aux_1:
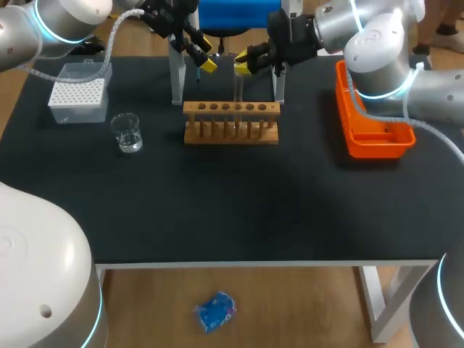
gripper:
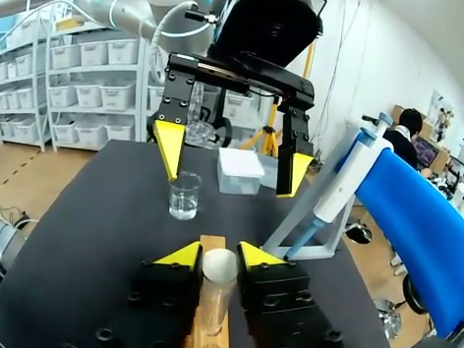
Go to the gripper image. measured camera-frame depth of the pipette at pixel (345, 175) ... 0.206 meters
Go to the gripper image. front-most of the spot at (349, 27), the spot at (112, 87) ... the spot at (112, 87)
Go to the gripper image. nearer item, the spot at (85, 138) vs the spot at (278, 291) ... the spot at (278, 291)
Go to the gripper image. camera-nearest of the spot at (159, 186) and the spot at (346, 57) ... the spot at (159, 186)
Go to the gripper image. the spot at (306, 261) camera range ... 0.369 meters
